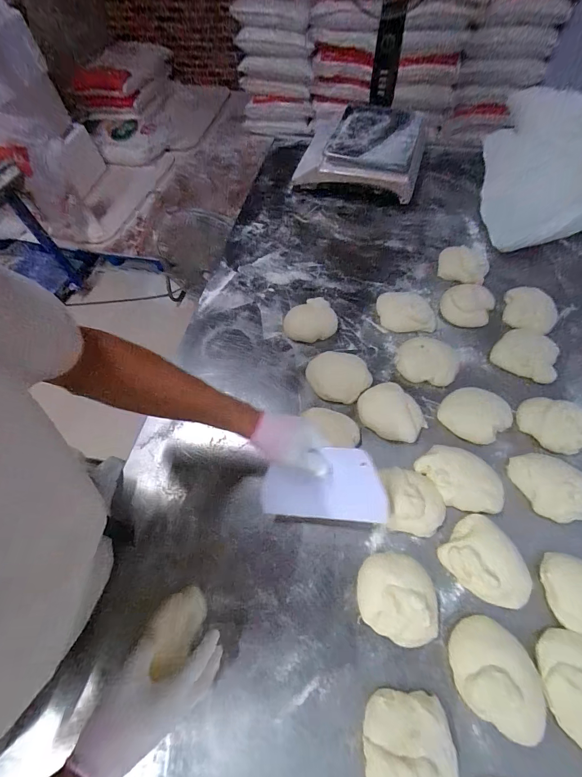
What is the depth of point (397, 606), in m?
0.450
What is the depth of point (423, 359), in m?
0.629
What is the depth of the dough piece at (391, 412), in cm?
59.1
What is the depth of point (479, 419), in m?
0.576
